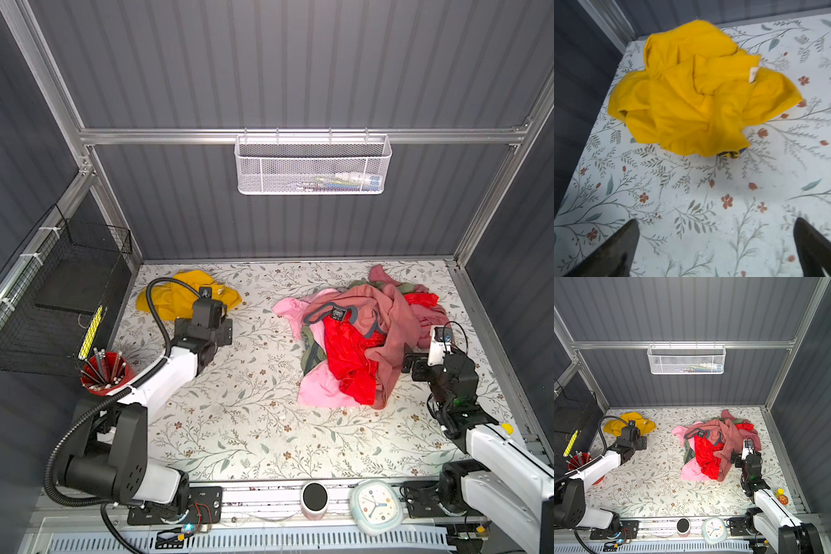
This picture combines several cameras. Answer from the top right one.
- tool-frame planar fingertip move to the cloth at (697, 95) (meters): 0.023 to the left and 0.039 up
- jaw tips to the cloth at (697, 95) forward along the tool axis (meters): 0.165
